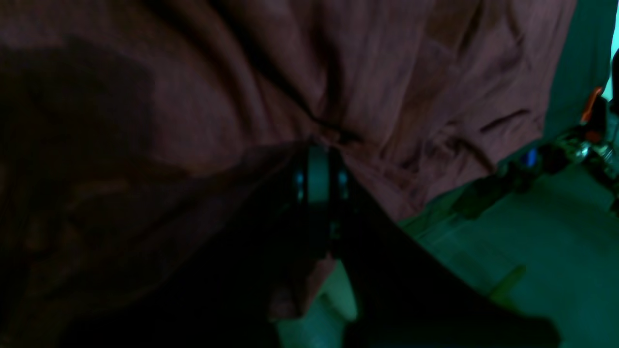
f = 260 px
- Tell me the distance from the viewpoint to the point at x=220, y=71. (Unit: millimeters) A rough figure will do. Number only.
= 86
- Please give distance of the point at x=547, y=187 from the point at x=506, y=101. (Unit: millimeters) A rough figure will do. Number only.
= 4044
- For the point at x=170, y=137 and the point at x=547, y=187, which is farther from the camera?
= point at x=547, y=187
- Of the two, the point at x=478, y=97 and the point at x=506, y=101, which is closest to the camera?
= point at x=478, y=97
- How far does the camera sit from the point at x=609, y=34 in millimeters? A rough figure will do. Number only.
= 292
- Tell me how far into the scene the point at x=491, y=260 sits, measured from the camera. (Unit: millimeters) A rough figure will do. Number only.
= 2544
